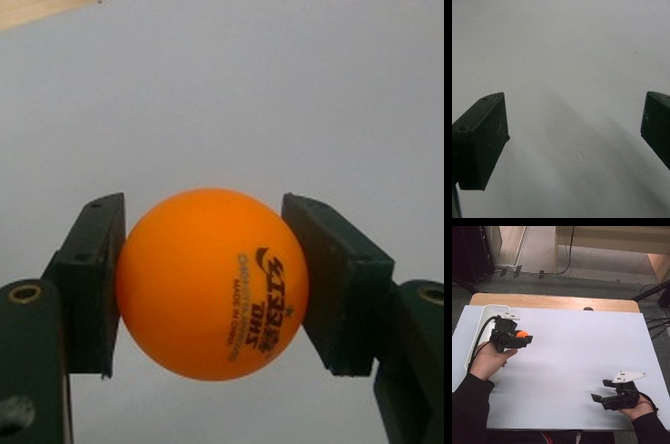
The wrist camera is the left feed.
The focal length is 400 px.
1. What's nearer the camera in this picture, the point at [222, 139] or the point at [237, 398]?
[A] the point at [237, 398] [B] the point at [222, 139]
[A]
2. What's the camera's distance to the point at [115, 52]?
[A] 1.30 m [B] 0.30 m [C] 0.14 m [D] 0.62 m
[B]
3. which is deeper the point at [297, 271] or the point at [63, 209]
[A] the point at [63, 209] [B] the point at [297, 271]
[A]
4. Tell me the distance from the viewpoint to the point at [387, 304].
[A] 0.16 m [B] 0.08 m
[B]
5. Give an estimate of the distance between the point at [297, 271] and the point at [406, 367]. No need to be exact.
0.03 m.
